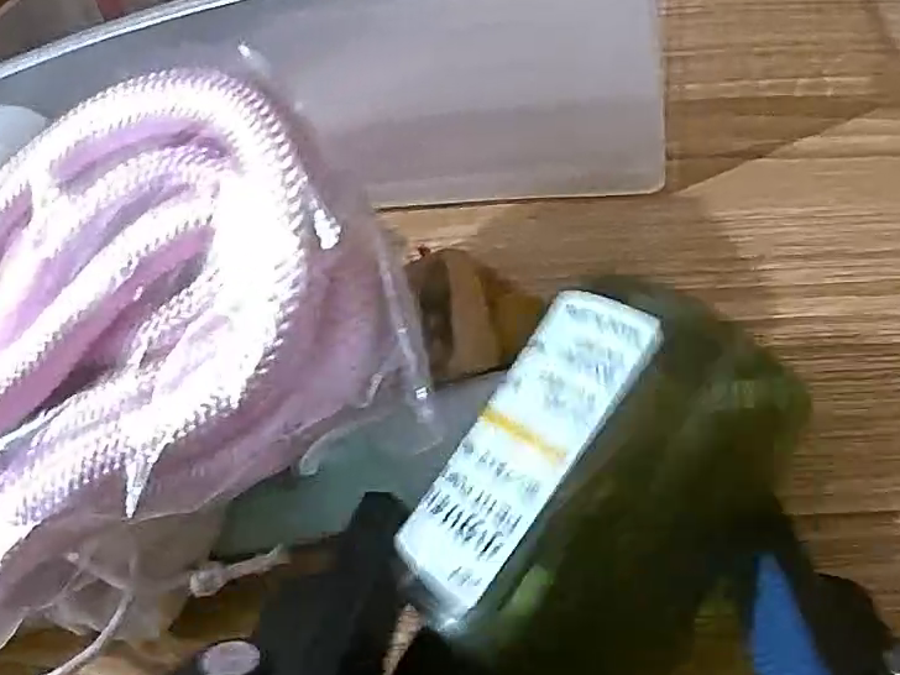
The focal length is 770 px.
If the image centre were the origin and the x-axis pointed left, would the dark green pump bottle near (641,427)'s x value be negative or positive?
negative
If a printed copy of the photo were rotated by 180 degrees once, where would the dark green pump bottle near (641,427) be, right or left?
left
